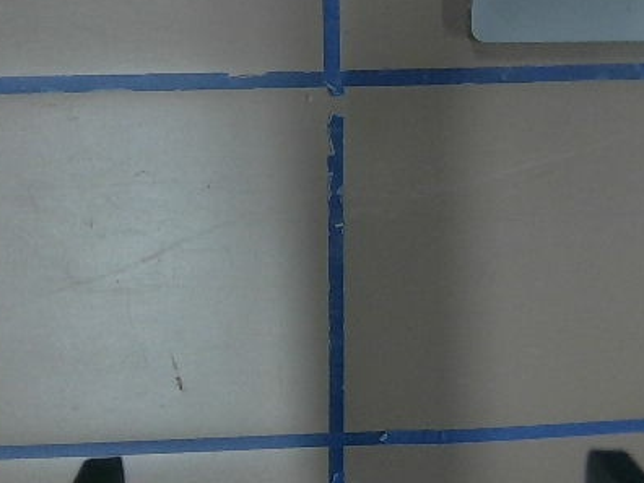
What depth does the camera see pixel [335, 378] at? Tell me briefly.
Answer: Somewhere near 50.6 cm.
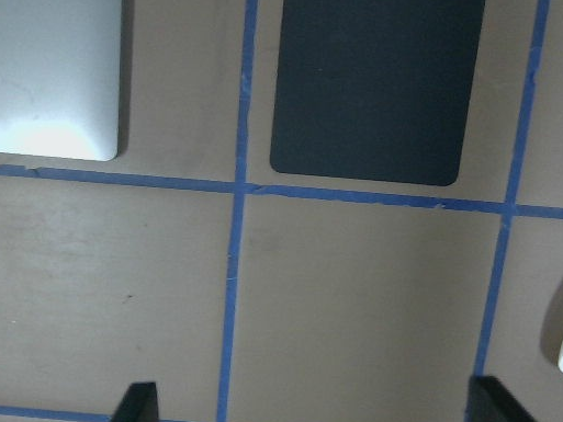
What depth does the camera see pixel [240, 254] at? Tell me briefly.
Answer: Somewhere near 46.3 cm.
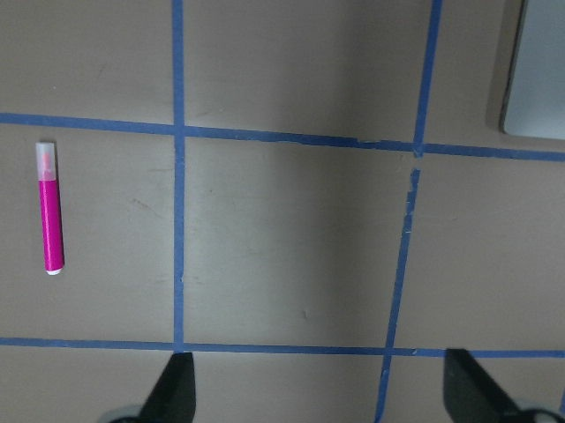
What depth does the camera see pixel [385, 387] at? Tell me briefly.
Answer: Somewhere near 49.8 cm.
